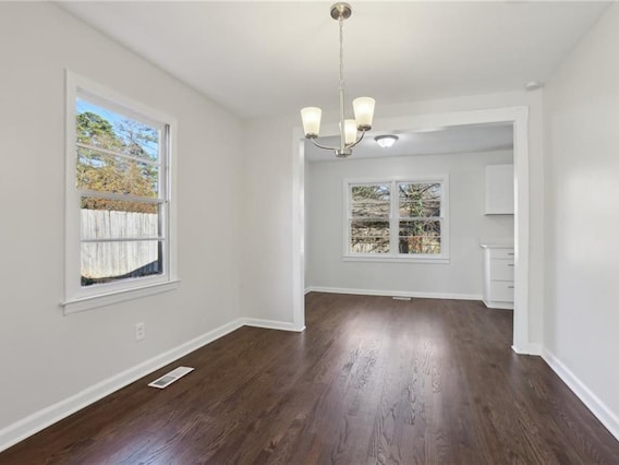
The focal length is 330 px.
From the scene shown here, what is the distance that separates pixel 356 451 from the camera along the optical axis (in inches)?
69.1

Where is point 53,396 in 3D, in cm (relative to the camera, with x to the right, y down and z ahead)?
(-159, 102, 209)

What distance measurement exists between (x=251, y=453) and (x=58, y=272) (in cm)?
162

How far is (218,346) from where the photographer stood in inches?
135

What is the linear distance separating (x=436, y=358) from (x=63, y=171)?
10.9ft

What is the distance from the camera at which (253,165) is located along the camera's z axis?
4.12 metres

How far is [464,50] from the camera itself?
2.46 meters

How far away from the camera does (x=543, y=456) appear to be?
167cm

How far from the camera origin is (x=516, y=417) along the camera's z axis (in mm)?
2031

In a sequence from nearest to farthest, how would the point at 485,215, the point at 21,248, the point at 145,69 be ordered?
the point at 21,248 → the point at 145,69 → the point at 485,215

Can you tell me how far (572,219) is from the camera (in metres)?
2.40

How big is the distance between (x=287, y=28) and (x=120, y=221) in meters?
1.91

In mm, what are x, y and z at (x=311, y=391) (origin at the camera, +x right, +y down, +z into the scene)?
(17, 1188, 2439)

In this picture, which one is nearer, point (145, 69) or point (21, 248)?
point (21, 248)

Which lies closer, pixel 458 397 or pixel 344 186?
pixel 458 397

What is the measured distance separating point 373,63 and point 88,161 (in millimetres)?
2306

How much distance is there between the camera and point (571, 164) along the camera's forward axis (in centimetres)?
243

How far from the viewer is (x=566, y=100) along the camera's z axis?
8.32 ft

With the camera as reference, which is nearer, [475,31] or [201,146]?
[475,31]

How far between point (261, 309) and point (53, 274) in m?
2.34

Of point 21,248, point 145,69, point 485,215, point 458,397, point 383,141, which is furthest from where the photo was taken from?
point 485,215

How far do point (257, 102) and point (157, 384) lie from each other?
2.85m

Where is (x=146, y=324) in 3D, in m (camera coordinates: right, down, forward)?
(-1.36, 0.77, 2.79)
